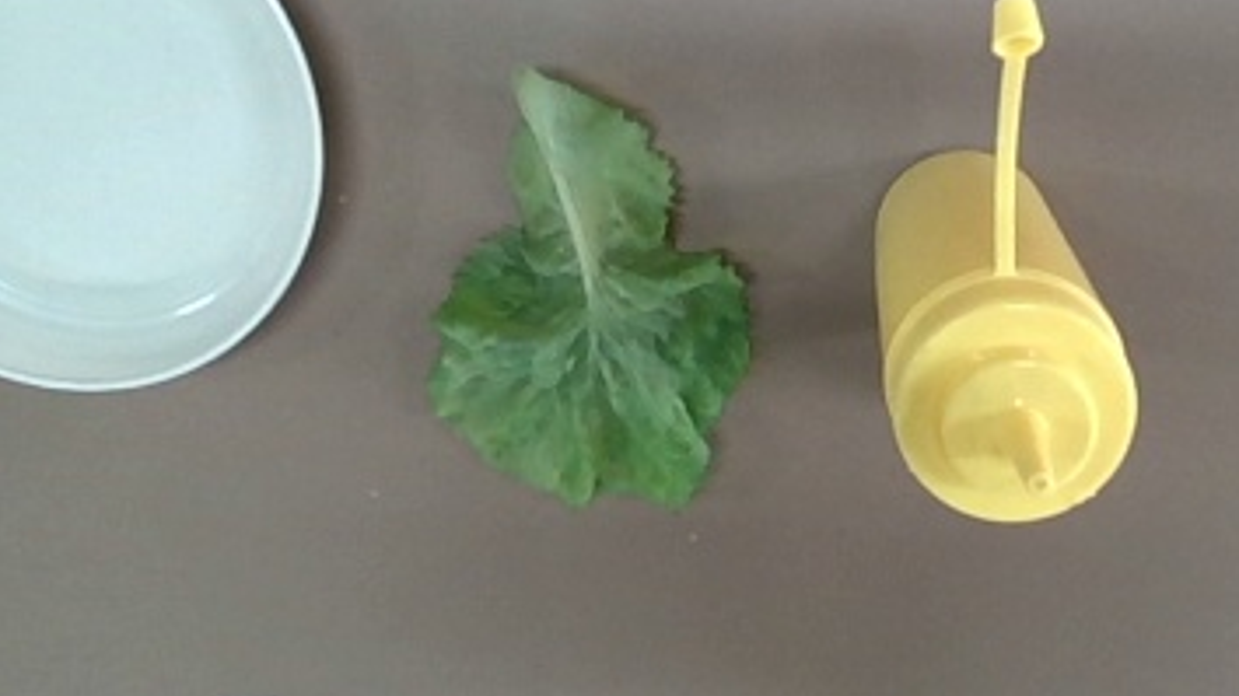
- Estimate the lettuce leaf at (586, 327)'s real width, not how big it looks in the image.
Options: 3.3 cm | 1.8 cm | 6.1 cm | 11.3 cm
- 11.3 cm
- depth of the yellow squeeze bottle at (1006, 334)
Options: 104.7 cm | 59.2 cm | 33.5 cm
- 33.5 cm
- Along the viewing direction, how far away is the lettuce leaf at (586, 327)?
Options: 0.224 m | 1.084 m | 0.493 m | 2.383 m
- 0.493 m
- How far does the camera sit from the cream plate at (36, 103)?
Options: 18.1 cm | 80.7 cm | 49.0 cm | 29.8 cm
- 49.0 cm
